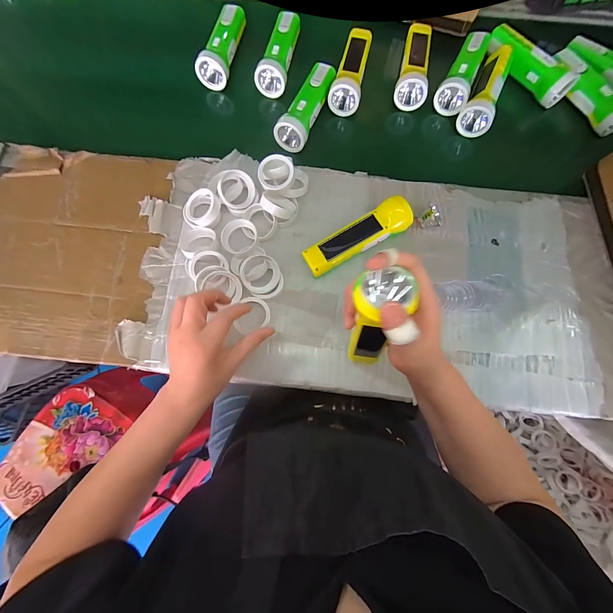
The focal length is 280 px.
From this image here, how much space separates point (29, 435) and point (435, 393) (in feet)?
2.485

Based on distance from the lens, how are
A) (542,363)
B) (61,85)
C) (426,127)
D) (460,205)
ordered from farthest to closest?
(61,85) → (426,127) → (460,205) → (542,363)

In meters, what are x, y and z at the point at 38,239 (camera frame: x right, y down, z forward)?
(-0.399, -0.100, 0.421)

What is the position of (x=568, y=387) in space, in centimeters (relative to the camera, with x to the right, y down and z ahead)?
(34.5, 10.6, 37.2)

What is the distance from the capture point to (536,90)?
0.434 metres

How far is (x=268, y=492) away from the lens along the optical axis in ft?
0.744

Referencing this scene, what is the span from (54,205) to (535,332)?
729mm

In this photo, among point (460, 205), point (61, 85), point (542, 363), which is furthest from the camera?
point (61, 85)

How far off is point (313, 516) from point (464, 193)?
46.0 cm

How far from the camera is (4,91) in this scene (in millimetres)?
660

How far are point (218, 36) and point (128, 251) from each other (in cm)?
37.7

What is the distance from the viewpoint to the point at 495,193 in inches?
16.94

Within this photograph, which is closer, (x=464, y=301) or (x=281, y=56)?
(x=464, y=301)

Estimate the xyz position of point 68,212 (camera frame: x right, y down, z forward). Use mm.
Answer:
(-363, -143, 430)

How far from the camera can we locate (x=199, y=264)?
40.9 centimetres

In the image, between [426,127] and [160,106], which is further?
[160,106]

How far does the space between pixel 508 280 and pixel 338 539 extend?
0.393 m

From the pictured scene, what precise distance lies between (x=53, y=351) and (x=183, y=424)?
0.771 ft

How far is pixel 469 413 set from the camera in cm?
28.1

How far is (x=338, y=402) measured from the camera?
1.431 ft

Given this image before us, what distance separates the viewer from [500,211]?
424 millimetres

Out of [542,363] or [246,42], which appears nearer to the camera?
[542,363]

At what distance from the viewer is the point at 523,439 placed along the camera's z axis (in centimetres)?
76.5
